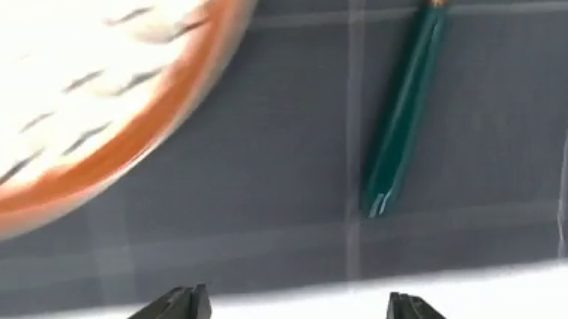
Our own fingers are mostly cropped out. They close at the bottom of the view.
The arm's lateral step to align the jaws with the plate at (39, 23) is 8.2 cm left.
Along the gripper's pointing direction, the plate lies ahead of the fingertips by 8.7 cm.
